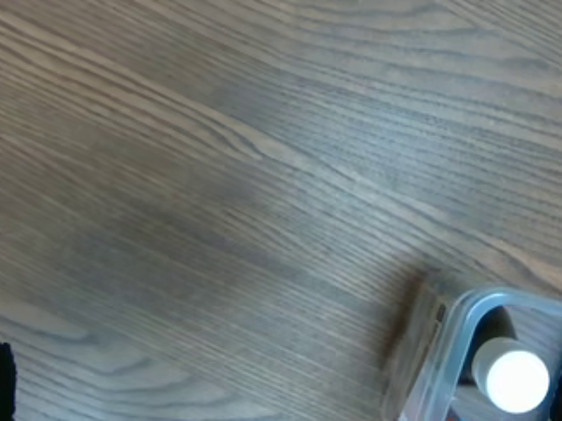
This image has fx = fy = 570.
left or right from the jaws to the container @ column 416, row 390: Right
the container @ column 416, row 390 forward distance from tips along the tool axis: 6 in
